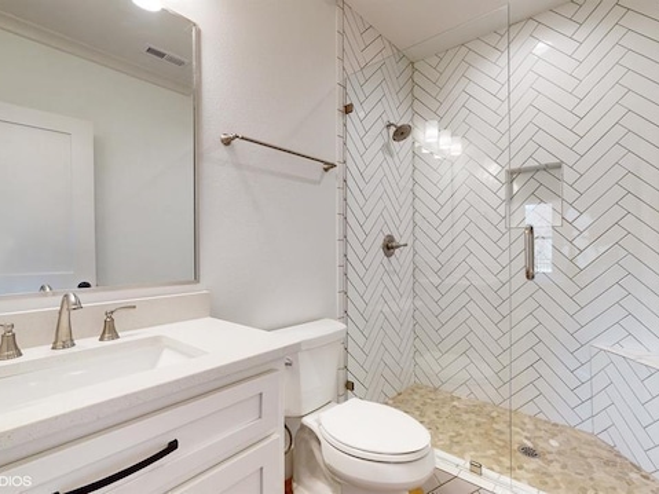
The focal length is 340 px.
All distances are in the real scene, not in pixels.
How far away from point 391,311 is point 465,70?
5.71 feet

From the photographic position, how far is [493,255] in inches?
85.2

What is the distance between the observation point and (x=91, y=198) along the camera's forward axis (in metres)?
1.12

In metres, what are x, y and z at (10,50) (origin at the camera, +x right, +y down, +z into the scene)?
(-0.86, -0.53, 1.00)

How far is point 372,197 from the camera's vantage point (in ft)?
7.07

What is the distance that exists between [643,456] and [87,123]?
2721mm

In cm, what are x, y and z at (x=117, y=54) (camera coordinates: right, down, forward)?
(-69, -64, 119)

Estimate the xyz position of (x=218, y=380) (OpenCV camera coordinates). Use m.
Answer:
(-0.25, 0.30, 0.80)

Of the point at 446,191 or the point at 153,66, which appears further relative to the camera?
the point at 446,191

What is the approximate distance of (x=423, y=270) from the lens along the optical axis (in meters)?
2.40

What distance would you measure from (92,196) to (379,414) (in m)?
1.25

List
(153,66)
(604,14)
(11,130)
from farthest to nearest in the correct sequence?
(604,14) → (153,66) → (11,130)

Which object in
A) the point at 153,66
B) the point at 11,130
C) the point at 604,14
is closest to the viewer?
the point at 11,130

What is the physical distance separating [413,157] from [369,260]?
0.83 m

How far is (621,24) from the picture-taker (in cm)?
178

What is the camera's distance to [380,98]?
2.23 metres

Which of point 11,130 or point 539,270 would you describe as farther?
point 539,270

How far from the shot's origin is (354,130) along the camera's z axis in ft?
6.68

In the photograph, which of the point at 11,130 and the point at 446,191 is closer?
the point at 11,130

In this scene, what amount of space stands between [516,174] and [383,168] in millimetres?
891

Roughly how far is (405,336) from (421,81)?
1.85m

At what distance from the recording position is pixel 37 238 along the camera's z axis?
3.36ft

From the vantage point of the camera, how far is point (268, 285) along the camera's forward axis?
158cm
